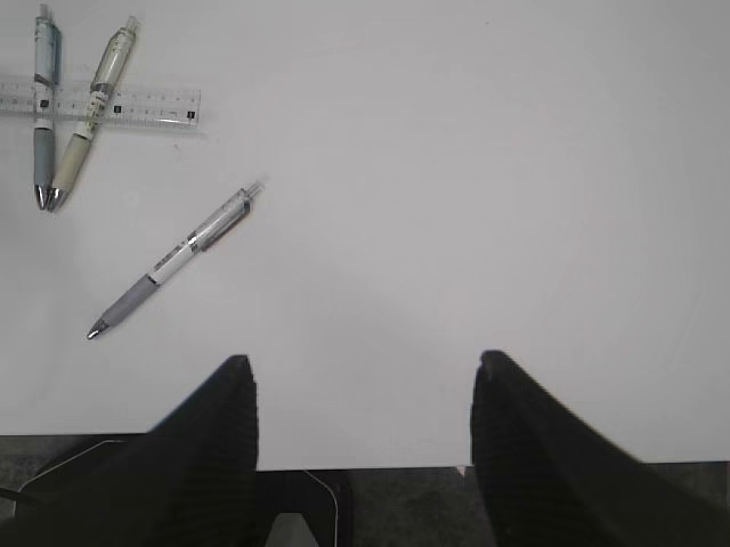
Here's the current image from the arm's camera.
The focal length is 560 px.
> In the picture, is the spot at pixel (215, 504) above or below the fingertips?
below
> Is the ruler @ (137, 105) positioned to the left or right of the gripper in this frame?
left
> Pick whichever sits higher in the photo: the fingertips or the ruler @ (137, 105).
the ruler @ (137, 105)
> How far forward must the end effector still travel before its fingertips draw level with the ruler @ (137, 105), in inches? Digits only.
11.8
